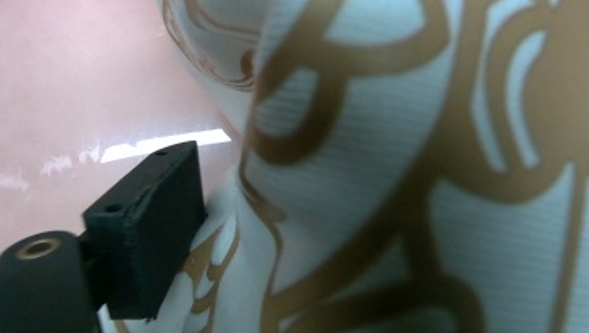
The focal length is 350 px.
Question: what depth is the basket wall at pixel [70, 70] at
(Unit: cm) A rough figure will do.
Answer: ~13 cm

Question: what depth is pixel [231, 141] at
(Unit: cm) A rough figure will do.
Answer: ~12 cm

Question: what depth is pixel [26, 165] at
(Unit: cm) A rough figure will do.
Answer: ~12 cm

